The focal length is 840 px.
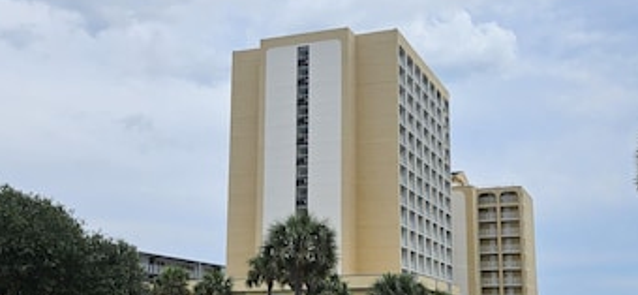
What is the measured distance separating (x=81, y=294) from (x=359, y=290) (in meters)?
51.6

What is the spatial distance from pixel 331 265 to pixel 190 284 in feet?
98.7

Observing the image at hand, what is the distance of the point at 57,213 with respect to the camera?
26435 millimetres

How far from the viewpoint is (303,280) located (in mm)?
50242

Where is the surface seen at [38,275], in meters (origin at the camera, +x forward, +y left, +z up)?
(24.86, 8.17, -3.73)

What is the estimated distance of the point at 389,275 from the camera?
6653 centimetres

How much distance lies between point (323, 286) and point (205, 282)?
42.8 feet

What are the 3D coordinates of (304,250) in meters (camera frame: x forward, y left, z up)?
(48.80, 0.80, -5.98)

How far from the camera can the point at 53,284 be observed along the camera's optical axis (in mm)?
24867

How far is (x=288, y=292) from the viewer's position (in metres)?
75.4

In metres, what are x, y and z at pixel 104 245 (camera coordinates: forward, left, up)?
(28.60, 7.21, -3.29)

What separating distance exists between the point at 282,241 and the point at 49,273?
24.7 metres

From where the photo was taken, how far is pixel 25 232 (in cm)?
2407

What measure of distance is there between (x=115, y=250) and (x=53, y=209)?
10.7 feet

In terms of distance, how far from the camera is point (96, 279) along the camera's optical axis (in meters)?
26.6

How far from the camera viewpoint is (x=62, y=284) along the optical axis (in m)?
25.5

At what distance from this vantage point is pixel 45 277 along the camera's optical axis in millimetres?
24879

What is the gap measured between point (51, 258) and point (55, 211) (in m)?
2.09
